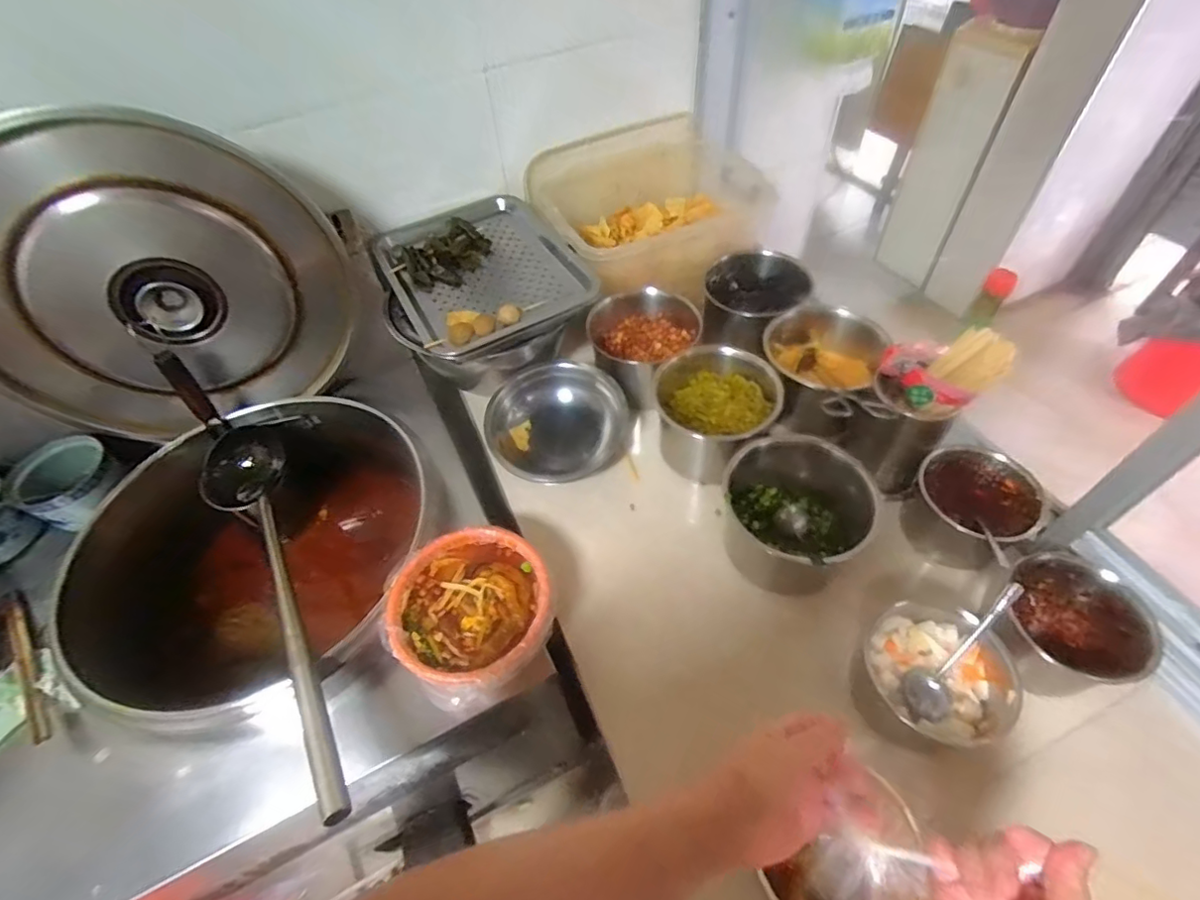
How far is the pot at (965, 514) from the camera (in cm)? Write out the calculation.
Opposite edges: (900, 508), (1048, 507)
True span ≈ 18.6 cm
Span in pixels = √((1048 − 900)² + (508 − 507)²) = 148 px
Focal length ≈ 560 px
Depth = focal length × true span / span in pixels = 560 × 18.6 / 148 = 70.4 cm
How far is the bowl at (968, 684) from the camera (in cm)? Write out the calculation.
Opposite edges: (861, 669), (1016, 669)
True span ≈ 16.4 cm
Span in pixels = 1016 − 861 = 155 px
Depth = focal length × true span / span in pixels = 560 × 16.4 / 155 = 59.3 cm
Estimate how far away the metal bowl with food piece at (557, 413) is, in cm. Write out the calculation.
Opposite edges: (483, 421), (633, 421)
True span ≈ 22.3 cm
Span in pixels = 633 − 483 = 150 px
Depth = focal length × true span / span in pixels = 560 × 22.3 / 150 = 83.3 cm
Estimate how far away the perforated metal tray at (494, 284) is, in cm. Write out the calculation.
Opposite edges: (406, 322), (573, 257)
True span ≈ 27.7 cm
Span in pixels = √((573 − 406)² + (322 − 257)²) = 179 px
Depth = focal length × true span / span in pixels = 560 × 27.7 / 179 = 86.7 cm
